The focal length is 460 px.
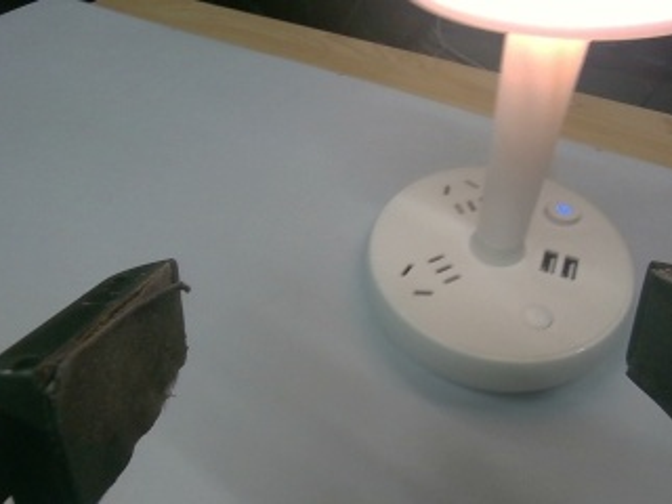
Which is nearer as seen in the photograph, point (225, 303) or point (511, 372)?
point (511, 372)

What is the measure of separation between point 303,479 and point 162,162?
0.740 feet

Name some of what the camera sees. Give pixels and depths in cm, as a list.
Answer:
- blue-lit button [565,213]: 20.9 cm
- slim stem [528,135]: 14.8 cm
- plain white button [538,316]: 17.8 cm

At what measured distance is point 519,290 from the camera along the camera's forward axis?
18.6 centimetres

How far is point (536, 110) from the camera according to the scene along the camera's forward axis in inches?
5.55

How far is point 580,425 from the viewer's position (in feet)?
0.580

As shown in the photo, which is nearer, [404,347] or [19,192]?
[404,347]

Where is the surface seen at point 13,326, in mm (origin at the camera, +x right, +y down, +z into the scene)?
(-159, 37, 232)

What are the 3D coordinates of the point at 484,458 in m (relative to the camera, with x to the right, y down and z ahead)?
(0.057, 0.079, 0.172)

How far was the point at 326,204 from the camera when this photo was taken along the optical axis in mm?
272

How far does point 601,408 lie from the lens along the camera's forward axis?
18.0cm

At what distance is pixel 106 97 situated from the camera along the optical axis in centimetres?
37.2

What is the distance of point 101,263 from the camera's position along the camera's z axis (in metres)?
0.255

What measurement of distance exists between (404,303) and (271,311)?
2.79 inches

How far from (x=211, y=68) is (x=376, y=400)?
12.69 inches

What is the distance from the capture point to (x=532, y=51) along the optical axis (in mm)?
129

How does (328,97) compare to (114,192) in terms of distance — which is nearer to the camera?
(114,192)

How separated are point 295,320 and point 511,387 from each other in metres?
0.101
